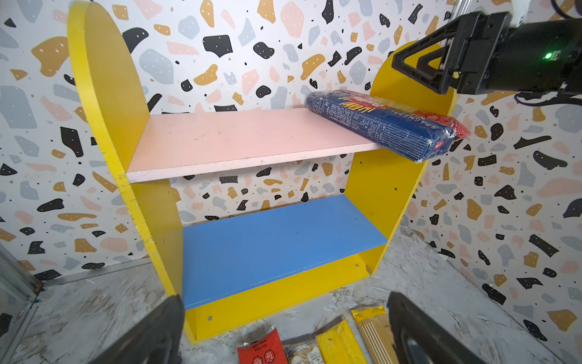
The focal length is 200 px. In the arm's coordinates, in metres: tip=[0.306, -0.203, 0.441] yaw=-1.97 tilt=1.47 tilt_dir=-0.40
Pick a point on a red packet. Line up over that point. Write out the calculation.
Red packet: at (265, 352)
Where the gripper would land: below the picture
Error right in the picture ≈ -0.013 m
Error up in the picture ≈ 0.127 m
Picture right, in the arm's axes = (cos(yaw), sin(yaw)) = (cos(-1.97), sin(-1.97)) = (-0.389, -0.921)
Picture up, in the arm's axes = (-sin(yaw), cos(yaw)) = (0.921, -0.389)
Move = error right × picture right + error up × picture up = -0.013 × (-0.389, -0.921) + 0.127 × (0.921, -0.389) = (0.122, -0.037) m
Goal = tip + move = (0.306, -0.203) + (0.122, -0.037) = (0.428, -0.240) m
Distance to move = √(0.122² + (-0.037)²) = 0.127 m
Lined up to begin with (within 0.02 m)? 0.127 ≥ 0.02, so no
